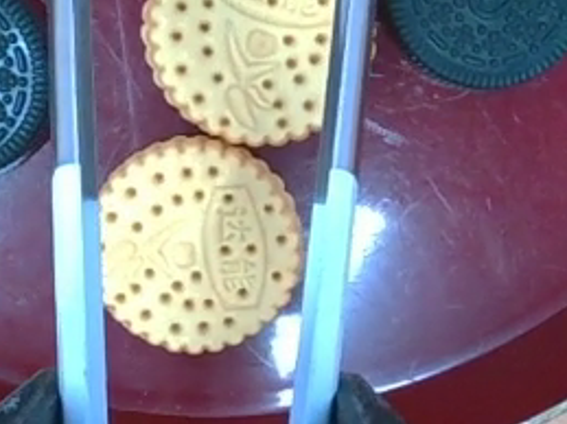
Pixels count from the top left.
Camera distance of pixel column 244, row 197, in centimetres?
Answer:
20.6
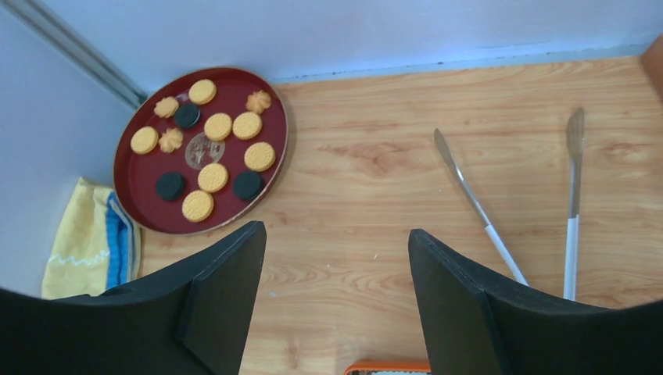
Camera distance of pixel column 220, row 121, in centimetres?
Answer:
55.7
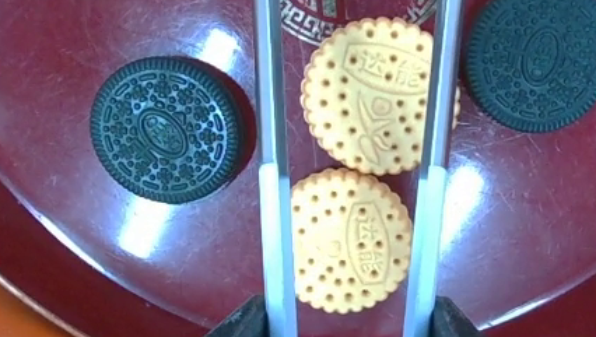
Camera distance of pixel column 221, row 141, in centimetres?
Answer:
19.2
